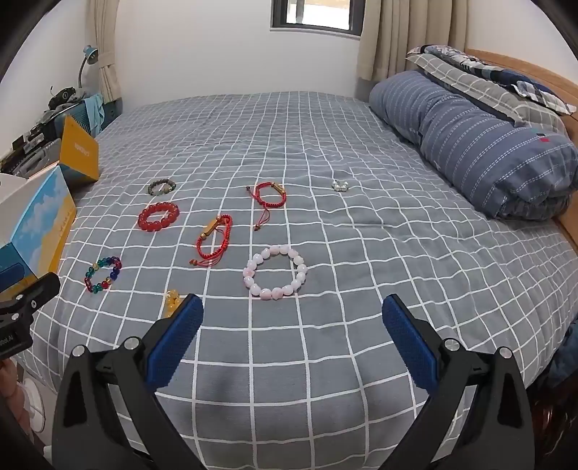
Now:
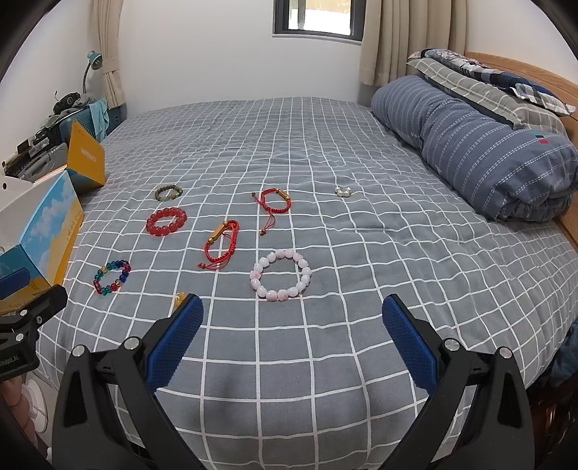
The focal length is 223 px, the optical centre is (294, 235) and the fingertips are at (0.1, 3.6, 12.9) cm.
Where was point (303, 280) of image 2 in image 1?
[298, 278]
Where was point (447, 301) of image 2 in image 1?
[447, 300]
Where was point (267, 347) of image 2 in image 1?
[260, 349]
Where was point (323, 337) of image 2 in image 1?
[319, 337]
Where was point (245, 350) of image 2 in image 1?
[237, 351]
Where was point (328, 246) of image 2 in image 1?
[325, 242]
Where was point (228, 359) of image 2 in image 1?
[220, 361]
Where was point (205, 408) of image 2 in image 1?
[198, 412]
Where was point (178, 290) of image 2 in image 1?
[169, 288]
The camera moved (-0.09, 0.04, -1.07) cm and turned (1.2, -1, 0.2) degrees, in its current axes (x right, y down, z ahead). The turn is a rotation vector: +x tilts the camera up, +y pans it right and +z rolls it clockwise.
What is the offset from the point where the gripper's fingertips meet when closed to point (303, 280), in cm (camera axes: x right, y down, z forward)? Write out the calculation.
In image 1: (298, 278)
Lens distortion: small
With the camera's turn undone = (298, 278) rotated by (-1.2, 1, -0.2) degrees = (302, 283)
Parallax in y = 283 - 280 = 3 px, too small to triangulate
Estimated depth ~ 24.9 cm
Right of the camera = (x - centre x) * depth / focal length = (303 - 294) * 24.9 / 223 = 1.0 cm
Down from the camera = (y - centre y) * depth / focal length = (280 - 235) * 24.9 / 223 = 5.0 cm
From the fingertips = (right, down, depth) - fingertips = (1.0, 5.0, 24.9) - (0.1, 3.6, 12.9) = (0.9, 1.4, 12.0) cm
Would closing now pinch that exact spot? no
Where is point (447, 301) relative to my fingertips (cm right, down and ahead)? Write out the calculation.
In image 1: (447, 300)
Lens distortion: too large to triangulate
Estimated depth ~ 22.6 cm
Right of the camera ~ 19.5 cm
Down from the camera ~ 8.5 cm
From the fingertips = (right, down, depth) - fingertips = (19.5, 8.5, 22.6) - (0.1, 3.6, 12.9) = (19.4, 4.9, 9.7) cm
Would closing now pinch that exact spot? no
